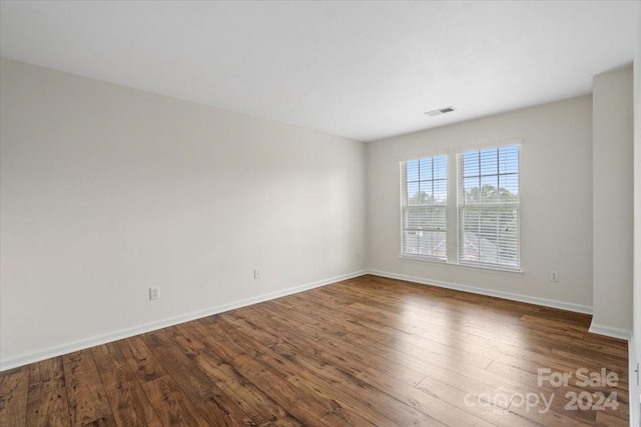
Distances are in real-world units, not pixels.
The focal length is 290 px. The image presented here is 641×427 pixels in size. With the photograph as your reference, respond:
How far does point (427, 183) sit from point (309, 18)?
359 centimetres

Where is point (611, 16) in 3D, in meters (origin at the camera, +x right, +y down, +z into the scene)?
(1.99, -1.35, 2.01)

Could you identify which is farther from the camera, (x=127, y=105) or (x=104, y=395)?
(x=127, y=105)

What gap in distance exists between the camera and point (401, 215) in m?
5.29

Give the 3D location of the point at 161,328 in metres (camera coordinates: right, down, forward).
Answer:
(-1.75, 1.27, 3.23)

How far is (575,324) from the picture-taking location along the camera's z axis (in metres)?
3.13

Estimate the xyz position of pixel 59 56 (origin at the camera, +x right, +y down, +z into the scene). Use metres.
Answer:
(-2.16, -1.30, 2.44)

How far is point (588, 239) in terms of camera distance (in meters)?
3.45

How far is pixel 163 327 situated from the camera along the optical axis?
3.26 meters

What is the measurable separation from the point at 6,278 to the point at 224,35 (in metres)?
2.67

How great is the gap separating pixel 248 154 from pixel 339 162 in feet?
6.02

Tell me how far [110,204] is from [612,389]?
174 inches

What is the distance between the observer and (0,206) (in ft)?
7.91

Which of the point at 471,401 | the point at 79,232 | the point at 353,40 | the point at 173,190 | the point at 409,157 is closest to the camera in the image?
the point at 471,401

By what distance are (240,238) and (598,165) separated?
4.06m

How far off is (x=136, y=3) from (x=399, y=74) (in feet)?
7.09

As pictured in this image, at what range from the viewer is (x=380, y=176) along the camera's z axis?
5582 millimetres

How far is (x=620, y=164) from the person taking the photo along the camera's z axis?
280 centimetres

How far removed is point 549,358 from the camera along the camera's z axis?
244 centimetres

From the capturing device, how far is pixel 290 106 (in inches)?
146

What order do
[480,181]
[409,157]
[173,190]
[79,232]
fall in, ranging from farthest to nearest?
1. [409,157]
2. [480,181]
3. [173,190]
4. [79,232]

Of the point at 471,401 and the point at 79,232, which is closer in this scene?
the point at 471,401
